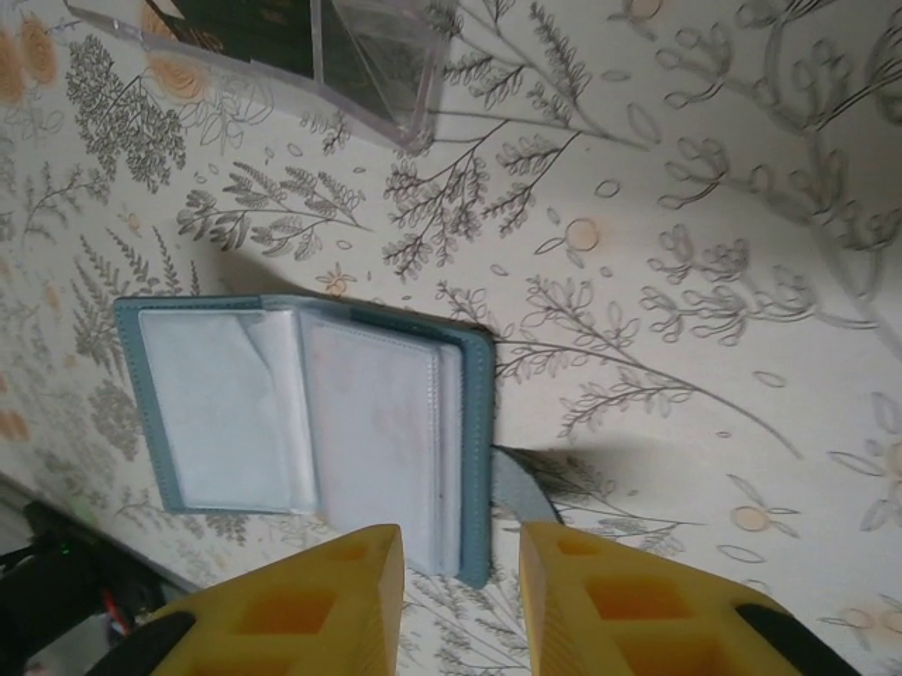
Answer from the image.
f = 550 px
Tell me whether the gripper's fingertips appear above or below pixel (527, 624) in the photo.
above
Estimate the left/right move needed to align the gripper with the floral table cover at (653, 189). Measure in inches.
right: 1.9 in
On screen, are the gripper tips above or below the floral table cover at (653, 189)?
below
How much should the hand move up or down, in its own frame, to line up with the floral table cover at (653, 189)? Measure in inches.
up: 1.9 in
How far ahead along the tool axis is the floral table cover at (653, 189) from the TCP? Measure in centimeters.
about 6.7 cm
